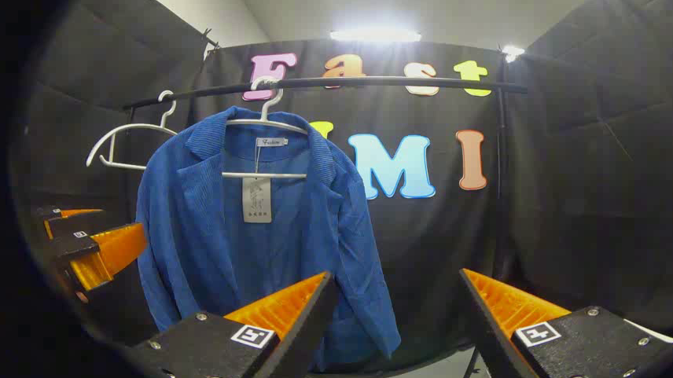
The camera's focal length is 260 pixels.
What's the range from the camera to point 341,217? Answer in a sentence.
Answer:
From the lens, point 341,217 is about 48.7 centimeters away.
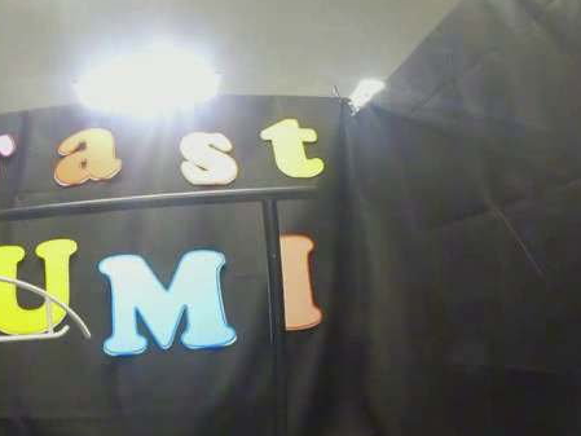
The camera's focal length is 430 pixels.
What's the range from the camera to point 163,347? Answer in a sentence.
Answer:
From the lens, point 163,347 is about 95.8 centimeters away.
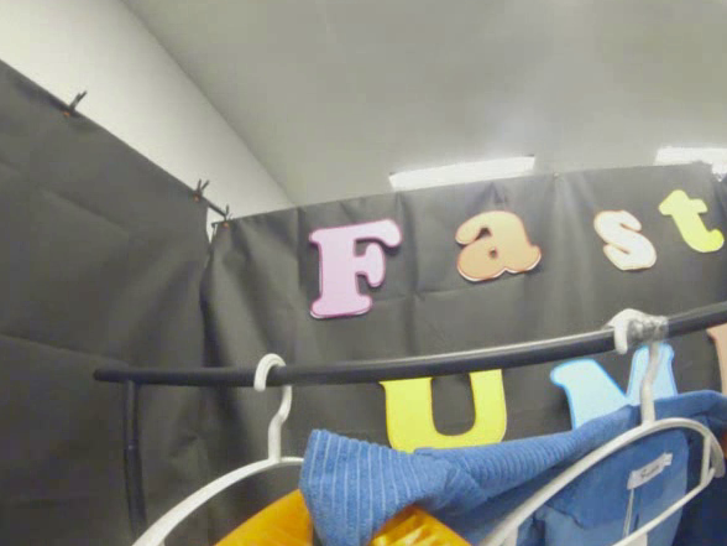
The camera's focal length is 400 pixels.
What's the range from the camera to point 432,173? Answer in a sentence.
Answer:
From the lens, point 432,173 is about 297.9 centimeters away.
